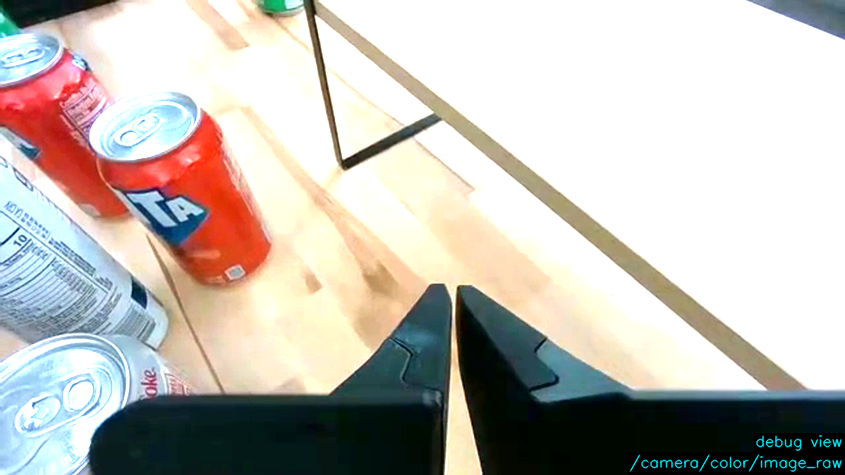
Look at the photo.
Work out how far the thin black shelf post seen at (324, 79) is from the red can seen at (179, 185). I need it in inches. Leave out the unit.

4.9

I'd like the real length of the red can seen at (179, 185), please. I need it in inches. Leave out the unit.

5.0

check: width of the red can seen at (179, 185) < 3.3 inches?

yes

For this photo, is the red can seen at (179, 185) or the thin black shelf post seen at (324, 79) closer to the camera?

red can

